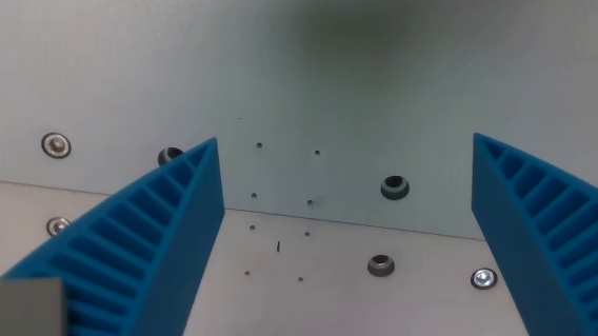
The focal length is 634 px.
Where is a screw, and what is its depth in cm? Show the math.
Location: (56, 145)
Edge pixels: (41, 145), (71, 145)
Apparent size = 71 - 41 = 30 px
True size ≈ 1.8 cm
Distance from the camera = focal length * true size / apparent size = 634 * 1.8 / 30 = 38.0 cm
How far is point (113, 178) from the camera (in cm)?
40.9
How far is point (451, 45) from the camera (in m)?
0.372
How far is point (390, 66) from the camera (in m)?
0.378
